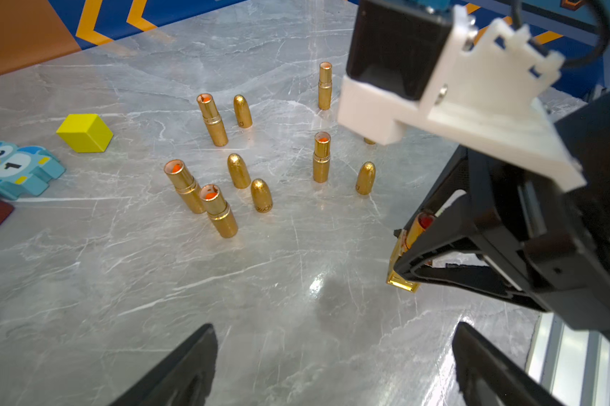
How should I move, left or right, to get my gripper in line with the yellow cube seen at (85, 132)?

left

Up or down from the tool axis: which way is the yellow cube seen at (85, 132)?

up

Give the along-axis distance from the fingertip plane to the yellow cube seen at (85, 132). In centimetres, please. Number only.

20.2

